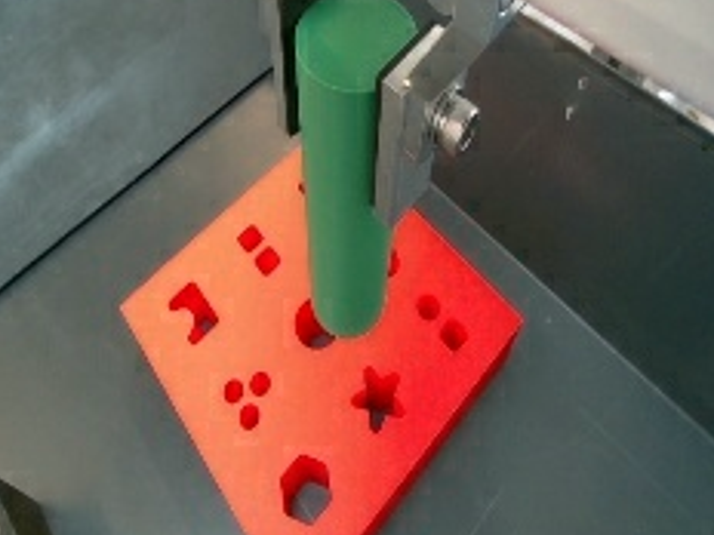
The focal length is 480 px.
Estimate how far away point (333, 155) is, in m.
0.128
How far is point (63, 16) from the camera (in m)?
0.489
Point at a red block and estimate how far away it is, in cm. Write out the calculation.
Location: (290, 419)
Endpoints: (188, 248), (414, 474)
Span in the image = √((414 − 188)² + (474 − 248)²) = 320 px
Actual span ≈ 23.0 cm
Distance = focal length × actual span / span in the image = 480 × 23.0 / 320 = 34.5 cm
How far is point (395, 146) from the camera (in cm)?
11.4
